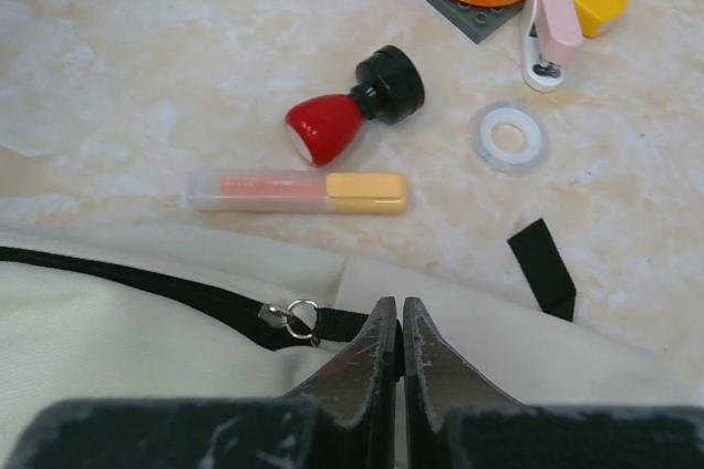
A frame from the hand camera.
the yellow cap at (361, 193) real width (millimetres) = 21
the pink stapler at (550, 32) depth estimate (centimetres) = 29.3
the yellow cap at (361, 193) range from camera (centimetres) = 26.2
